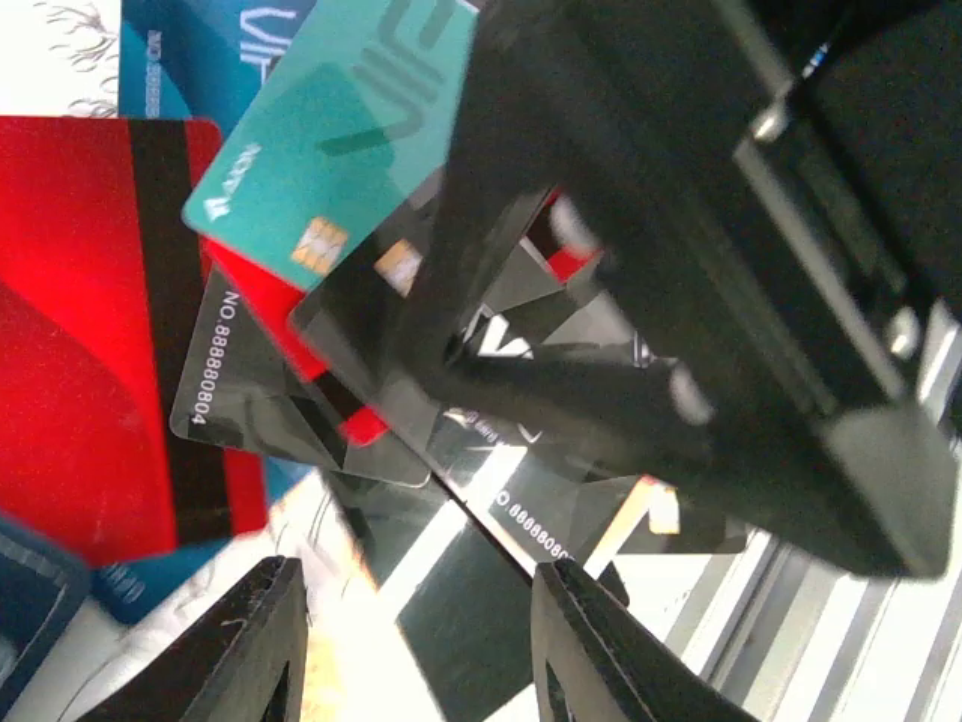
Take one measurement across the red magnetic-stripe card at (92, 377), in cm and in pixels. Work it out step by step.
Actual size ≈ 8.6 cm
Edges: (66, 116), (112, 563)
Apparent size = √((112 − 66)² + (563 − 116)²) = 449 px
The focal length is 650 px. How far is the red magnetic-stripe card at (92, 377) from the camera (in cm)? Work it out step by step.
Distance from the camera = focal length × actual size / apparent size = 650 × 8.6 / 449 = 12.4 cm
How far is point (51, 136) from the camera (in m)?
0.125
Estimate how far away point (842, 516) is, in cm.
6.2
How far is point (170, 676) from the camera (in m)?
0.062
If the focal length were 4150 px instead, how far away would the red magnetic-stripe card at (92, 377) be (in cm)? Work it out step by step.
Distance from the camera = focal length × actual size / apparent size = 4150 × 8.6 / 449 = 79.5 cm
